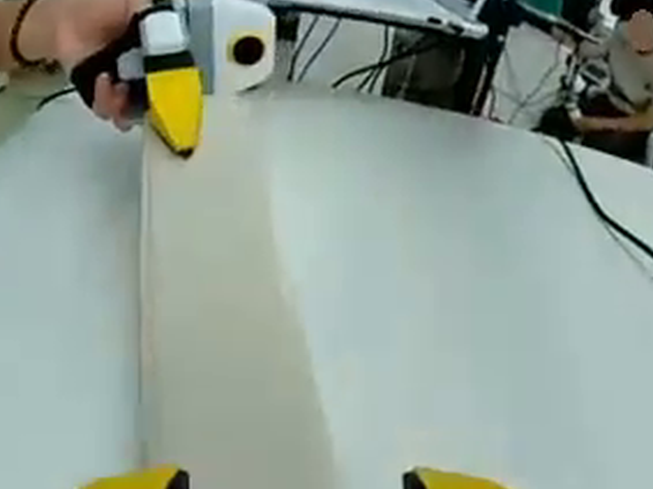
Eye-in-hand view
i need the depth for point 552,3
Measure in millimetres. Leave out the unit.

1418

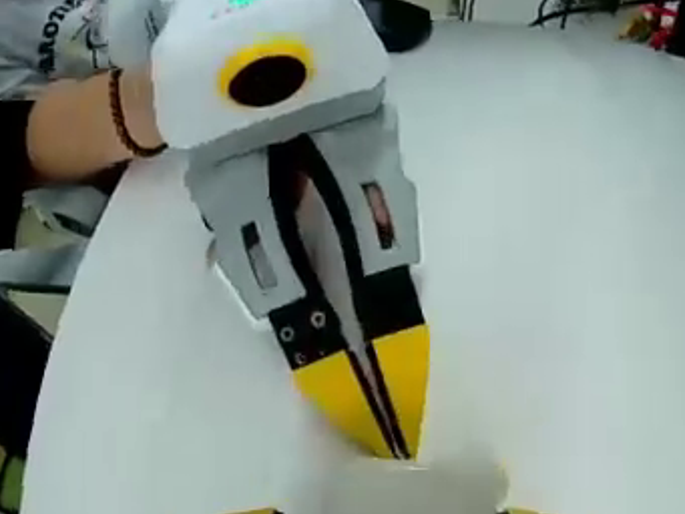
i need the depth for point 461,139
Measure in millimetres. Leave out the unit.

231

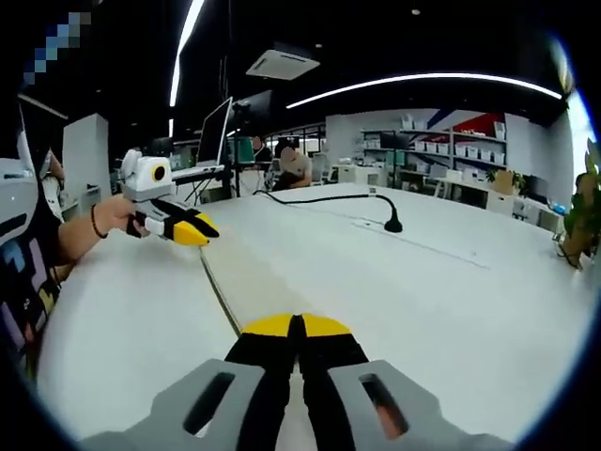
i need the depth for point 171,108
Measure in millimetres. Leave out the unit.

3559

